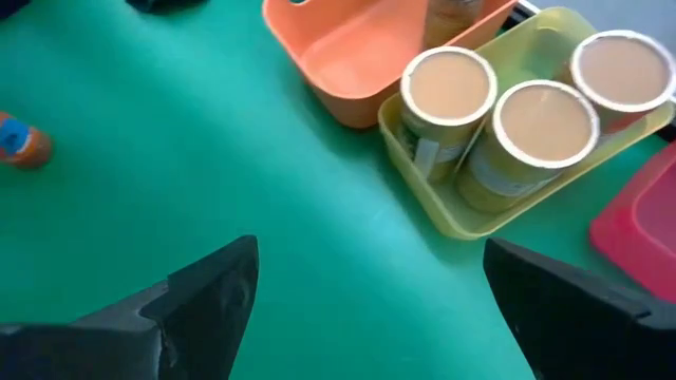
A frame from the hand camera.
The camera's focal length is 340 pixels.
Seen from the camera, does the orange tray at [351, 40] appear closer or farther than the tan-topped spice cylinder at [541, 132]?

farther

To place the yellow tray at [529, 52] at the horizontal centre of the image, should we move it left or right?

left

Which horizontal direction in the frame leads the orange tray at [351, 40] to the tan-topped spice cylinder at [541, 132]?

right

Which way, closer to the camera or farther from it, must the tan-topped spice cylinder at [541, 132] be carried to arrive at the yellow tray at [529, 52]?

farther

